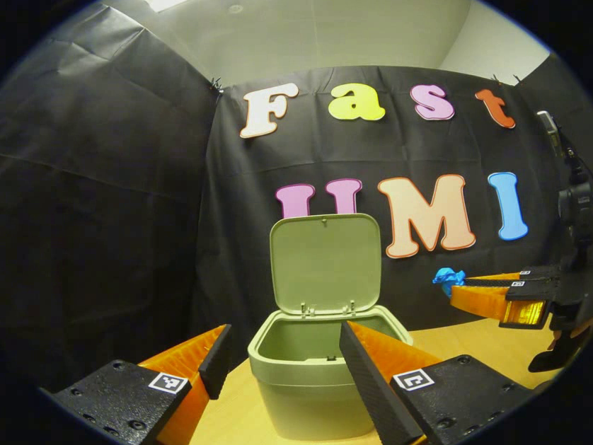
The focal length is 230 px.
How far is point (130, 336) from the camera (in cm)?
44.4
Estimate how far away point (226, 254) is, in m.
0.894
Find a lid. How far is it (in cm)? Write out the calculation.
Position in the image: (325, 245)
Edges: (271, 268), (381, 261)
Apparent size = √((381 - 271)² + (268 - 261)²) = 110 px
True size ≈ 19.1 cm
Depth = focal length × true size / apparent size = 230 × 19.1 / 110 = 39.9 cm
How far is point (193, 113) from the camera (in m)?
0.768
